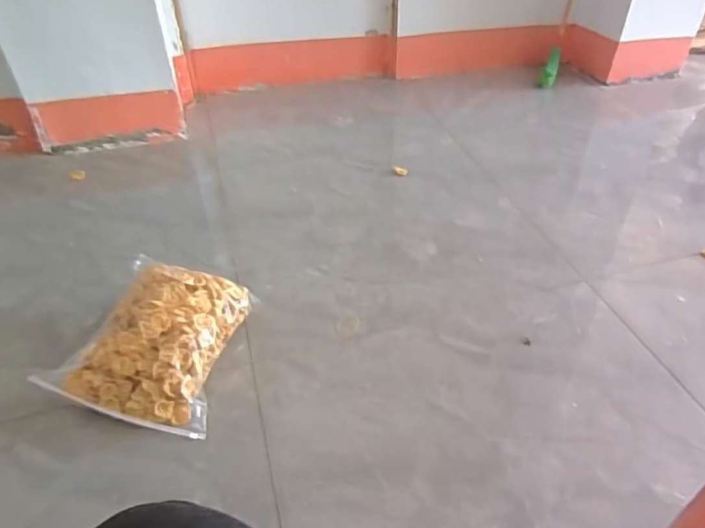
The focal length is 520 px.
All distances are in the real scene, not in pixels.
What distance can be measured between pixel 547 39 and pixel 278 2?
1.183 metres

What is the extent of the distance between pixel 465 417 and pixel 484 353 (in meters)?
0.165

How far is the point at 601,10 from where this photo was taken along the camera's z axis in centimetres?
208.9

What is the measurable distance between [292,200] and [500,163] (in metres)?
0.701

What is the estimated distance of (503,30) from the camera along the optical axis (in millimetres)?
2293

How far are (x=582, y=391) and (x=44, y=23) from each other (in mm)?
1696

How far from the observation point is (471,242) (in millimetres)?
1338

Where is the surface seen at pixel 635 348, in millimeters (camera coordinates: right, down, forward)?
(600, 179, 1047)

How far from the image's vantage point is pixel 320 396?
3.270ft

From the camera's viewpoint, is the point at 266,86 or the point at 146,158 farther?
the point at 266,86

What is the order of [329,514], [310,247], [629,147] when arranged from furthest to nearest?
[629,147] → [310,247] → [329,514]

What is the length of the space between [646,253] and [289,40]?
1.560 metres

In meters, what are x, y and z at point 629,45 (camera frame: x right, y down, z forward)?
(1.176, -0.927, 2.098)

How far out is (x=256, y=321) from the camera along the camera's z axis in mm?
1141

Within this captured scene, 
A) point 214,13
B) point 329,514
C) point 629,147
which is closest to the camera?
point 329,514

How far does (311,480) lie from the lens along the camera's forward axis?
2.850 ft

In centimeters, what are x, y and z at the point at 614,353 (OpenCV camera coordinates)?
(54.7, 18.7, 103.8)

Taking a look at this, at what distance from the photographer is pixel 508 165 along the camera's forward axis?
169.4cm

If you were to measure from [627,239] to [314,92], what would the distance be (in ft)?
4.479

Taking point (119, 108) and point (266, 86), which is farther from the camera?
point (266, 86)

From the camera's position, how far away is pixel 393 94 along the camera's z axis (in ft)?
6.900

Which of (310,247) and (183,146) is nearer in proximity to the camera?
(310,247)

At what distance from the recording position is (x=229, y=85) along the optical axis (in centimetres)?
210.6
